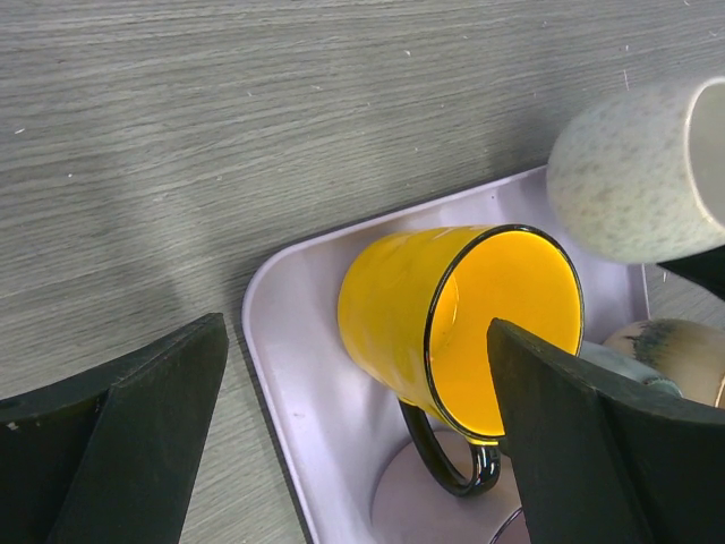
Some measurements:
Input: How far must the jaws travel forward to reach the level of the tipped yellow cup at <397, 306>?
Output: About 19 mm, forward only.
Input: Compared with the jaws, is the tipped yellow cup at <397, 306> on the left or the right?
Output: Right, no doubt.
